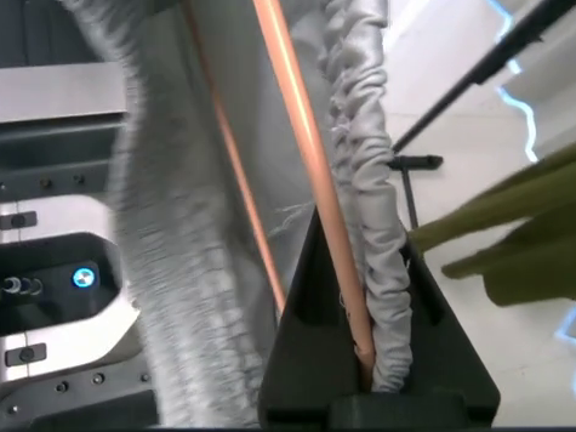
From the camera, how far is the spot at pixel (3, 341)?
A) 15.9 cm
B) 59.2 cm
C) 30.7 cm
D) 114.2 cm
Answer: C
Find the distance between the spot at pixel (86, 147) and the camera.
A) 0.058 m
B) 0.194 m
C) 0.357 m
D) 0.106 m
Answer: C
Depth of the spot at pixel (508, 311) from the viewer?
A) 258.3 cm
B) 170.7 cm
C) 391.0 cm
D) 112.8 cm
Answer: D
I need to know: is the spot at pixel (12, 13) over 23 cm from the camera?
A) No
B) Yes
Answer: B
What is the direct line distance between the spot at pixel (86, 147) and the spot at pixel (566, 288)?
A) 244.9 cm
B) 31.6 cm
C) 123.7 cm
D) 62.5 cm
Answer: D
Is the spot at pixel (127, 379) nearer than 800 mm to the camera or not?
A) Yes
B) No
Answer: A
